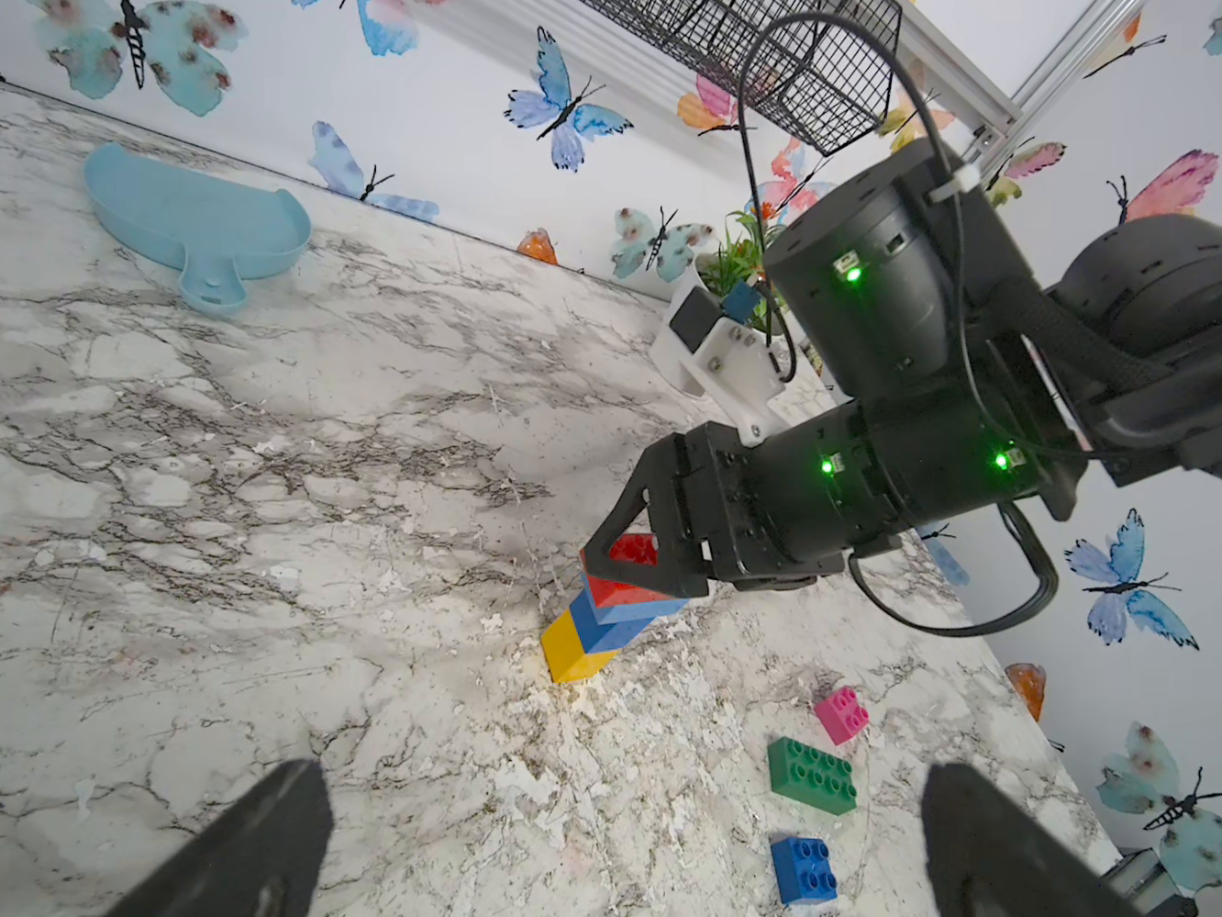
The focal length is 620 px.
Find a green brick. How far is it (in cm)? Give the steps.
Location: (809, 776)
Edge pixels: (769, 760), (855, 792)
Span in the image = √((855 − 769)² + (792 − 760)²) = 92 px
True span ≈ 6.8 cm
Distance from the camera = focal length × true span / span in the image = 620 × 6.8 / 92 = 45.8 cm
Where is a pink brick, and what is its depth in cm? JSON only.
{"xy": [840, 714], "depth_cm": 49.5}
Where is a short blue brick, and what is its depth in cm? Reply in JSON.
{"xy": [602, 638], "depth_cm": 35.4}
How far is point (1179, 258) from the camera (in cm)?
16.7
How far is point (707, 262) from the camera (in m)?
0.681
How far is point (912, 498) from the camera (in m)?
0.211
